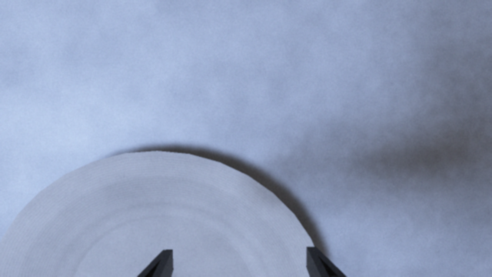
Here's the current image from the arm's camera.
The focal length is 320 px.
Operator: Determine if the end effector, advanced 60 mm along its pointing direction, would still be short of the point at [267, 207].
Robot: yes
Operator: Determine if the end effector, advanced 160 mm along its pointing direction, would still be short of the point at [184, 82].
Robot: no
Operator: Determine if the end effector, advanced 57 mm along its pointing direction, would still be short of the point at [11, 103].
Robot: yes
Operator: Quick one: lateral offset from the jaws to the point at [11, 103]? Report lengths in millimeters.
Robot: 164 mm left
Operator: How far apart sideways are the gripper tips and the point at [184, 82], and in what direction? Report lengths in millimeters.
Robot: 40 mm left
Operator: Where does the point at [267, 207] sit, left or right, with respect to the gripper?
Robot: right
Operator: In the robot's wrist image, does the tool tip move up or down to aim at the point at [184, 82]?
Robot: up
